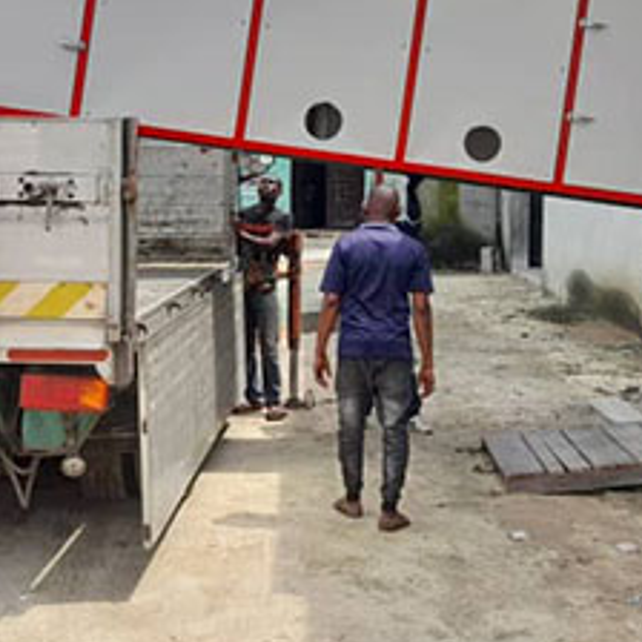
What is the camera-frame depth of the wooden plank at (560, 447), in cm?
737.1
